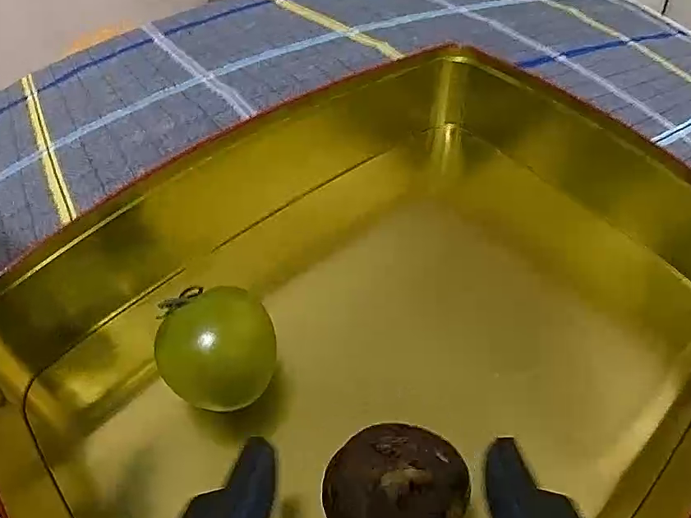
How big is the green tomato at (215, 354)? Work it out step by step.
Actual size: about 3.5 cm
Endpoints: (215, 288), (215, 410)
Size in pixels = 410 - 288 = 122 px
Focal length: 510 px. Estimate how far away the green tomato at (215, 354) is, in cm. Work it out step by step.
Depth = focal length * actual size / size in pixels = 510 * 3.5 / 122 = 14.6 cm
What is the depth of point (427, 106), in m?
0.224
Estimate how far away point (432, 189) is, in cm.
21.5
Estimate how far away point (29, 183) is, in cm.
22.3
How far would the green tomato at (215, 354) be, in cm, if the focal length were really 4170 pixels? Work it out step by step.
Depth = focal length * actual size / size in pixels = 4170 * 3.5 / 122 = 119.6 cm
